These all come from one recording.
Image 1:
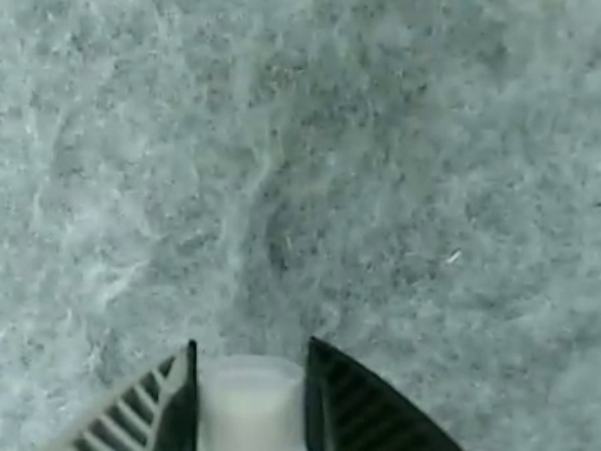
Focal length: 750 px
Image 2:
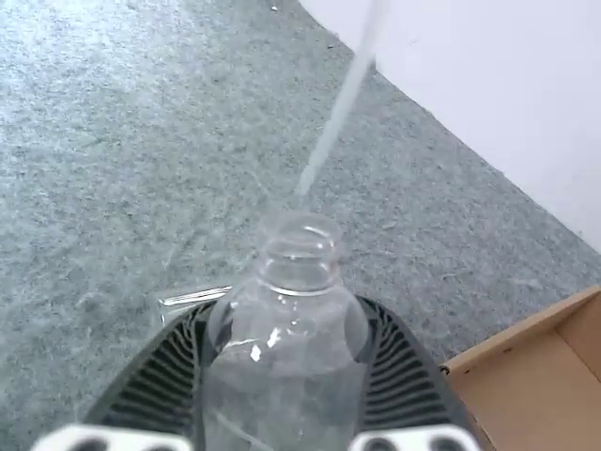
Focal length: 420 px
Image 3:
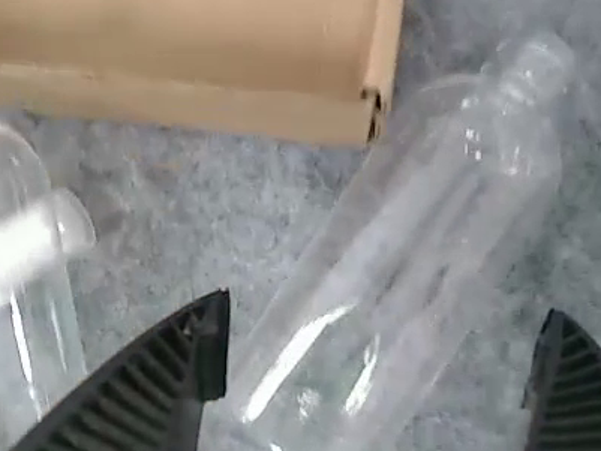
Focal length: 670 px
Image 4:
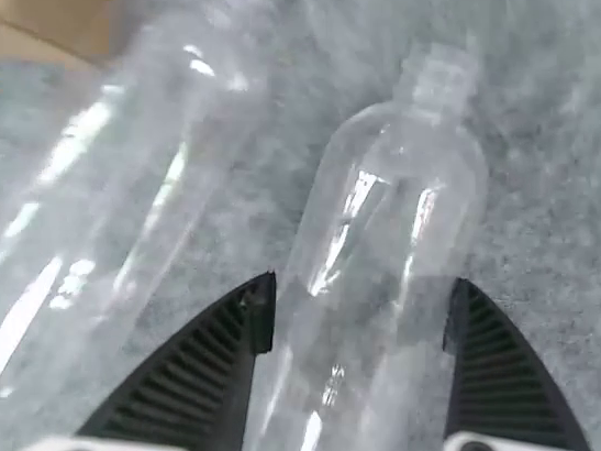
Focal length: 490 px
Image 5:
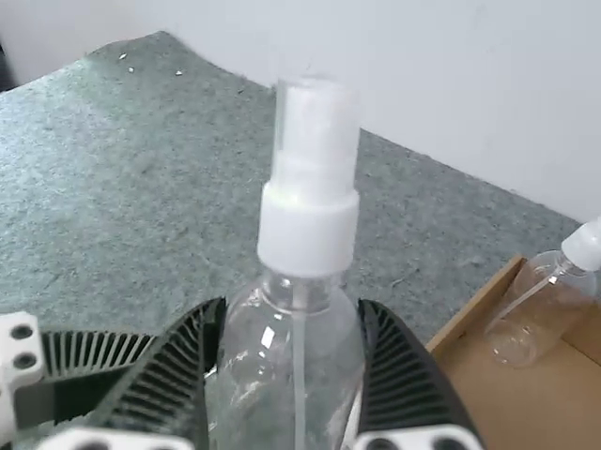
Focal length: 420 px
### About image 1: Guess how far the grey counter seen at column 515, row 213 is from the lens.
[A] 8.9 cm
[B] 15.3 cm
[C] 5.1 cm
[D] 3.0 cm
[B] 15.3 cm

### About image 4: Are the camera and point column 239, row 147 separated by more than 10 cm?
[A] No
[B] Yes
[B] Yes

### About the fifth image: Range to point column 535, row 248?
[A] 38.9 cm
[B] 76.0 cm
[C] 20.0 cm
[A] 38.9 cm

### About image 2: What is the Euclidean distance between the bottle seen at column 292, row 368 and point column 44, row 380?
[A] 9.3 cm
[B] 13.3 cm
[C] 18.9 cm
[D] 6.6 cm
[C] 18.9 cm

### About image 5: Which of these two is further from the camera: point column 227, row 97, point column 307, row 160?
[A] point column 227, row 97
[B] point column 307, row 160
[A] point column 227, row 97

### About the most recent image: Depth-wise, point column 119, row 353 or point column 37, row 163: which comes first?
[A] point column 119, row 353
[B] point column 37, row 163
[A] point column 119, row 353

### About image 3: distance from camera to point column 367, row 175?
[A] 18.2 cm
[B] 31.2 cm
[A] 18.2 cm

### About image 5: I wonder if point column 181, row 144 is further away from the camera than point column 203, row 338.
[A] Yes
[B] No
[A] Yes

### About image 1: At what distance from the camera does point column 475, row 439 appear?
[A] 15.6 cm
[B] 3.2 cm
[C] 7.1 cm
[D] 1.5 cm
[A] 15.6 cm

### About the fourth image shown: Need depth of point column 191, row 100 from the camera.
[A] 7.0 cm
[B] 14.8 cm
[B] 14.8 cm

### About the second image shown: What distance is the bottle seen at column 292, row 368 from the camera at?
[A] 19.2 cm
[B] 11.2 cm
[B] 11.2 cm

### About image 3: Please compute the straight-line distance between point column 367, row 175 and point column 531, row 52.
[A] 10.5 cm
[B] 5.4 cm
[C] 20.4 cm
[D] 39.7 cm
[B] 5.4 cm

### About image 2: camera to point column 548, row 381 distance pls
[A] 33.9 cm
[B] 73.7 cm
[A] 33.9 cm

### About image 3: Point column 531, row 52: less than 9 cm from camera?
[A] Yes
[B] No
[B] No

